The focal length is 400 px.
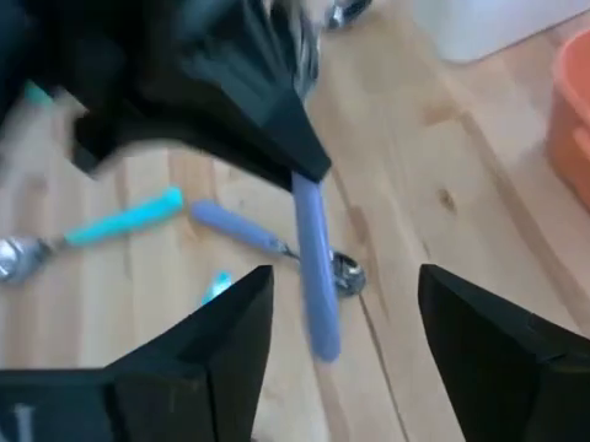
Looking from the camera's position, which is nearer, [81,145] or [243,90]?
[243,90]

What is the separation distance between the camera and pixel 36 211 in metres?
0.401

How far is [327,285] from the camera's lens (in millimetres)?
146

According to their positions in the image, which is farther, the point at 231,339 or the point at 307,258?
the point at 307,258

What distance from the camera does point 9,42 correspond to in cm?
12.1

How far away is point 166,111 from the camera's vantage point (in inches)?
6.20

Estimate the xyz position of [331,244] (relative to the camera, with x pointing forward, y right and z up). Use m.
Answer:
(0.298, 0.028, -0.018)

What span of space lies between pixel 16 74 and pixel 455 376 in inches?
6.16

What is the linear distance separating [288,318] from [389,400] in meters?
0.086

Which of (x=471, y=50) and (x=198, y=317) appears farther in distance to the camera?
(x=471, y=50)

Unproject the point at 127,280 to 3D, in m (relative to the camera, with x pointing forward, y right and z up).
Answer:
(0.337, -0.138, -0.049)

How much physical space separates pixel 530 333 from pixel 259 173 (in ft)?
0.403

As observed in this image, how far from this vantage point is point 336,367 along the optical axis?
0.262 metres

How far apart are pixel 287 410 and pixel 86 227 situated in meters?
0.234

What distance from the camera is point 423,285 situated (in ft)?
0.334

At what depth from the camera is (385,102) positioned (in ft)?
1.107

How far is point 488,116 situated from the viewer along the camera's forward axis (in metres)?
0.305

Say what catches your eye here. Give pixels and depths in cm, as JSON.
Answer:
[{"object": "teal spoon", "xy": [98, 231], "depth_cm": 35.4}]
